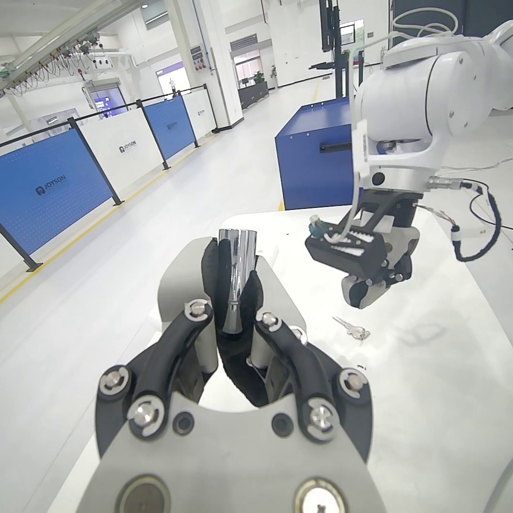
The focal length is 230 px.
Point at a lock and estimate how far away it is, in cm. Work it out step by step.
Pixel: (239, 252)
Edges: (234, 334), (237, 229)
Apparent span = √((237 - 234)² + (334 - 229)²) = 105 px
True span ≈ 5.0 cm
Distance from the camera = focal length · true span / apparent span = 230 · 5.0 / 105 = 11.0 cm
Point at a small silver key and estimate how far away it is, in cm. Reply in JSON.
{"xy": [352, 330], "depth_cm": 38.1}
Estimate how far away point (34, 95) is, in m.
4.76
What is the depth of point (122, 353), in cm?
126.4
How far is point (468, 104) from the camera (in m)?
0.20
